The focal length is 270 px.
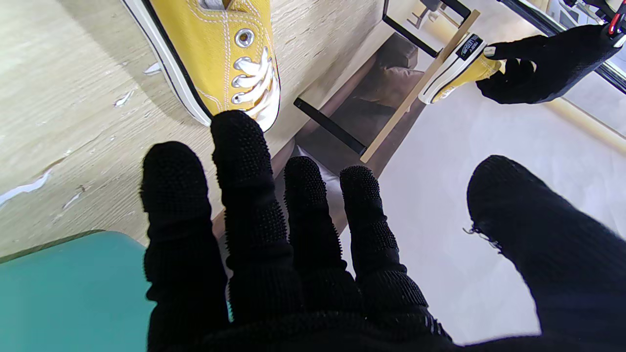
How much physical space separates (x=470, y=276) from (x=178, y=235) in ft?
2.02

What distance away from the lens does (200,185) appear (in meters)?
0.08

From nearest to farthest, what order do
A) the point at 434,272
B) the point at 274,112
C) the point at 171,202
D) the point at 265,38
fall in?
1. the point at 171,202
2. the point at 265,38
3. the point at 274,112
4. the point at 434,272

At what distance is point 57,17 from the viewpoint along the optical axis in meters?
0.12

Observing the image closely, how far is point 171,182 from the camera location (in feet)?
0.23

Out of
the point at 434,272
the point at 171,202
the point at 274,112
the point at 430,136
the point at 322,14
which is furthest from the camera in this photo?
the point at 430,136

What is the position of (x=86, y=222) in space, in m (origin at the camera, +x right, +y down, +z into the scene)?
(-0.197, 0.041, 0.224)

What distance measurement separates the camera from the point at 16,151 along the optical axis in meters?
0.14

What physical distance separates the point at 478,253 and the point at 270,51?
58.5 centimetres

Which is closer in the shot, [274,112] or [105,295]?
[105,295]

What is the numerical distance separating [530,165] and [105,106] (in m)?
0.84

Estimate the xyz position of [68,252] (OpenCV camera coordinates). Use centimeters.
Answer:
(-19.2, 6.0, 20.2)

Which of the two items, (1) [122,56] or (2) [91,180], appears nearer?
(1) [122,56]

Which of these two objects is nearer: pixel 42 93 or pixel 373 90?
pixel 42 93

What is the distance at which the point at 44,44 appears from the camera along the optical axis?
0.12 meters

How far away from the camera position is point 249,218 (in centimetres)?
7.7

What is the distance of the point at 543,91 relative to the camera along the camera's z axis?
336mm

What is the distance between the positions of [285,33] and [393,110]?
1.481 feet

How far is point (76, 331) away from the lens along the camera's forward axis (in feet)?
0.52

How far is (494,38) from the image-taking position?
848 mm

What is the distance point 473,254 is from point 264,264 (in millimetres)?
613

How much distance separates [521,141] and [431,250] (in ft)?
1.37

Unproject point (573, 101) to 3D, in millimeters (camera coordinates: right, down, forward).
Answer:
(768, -217, 794)
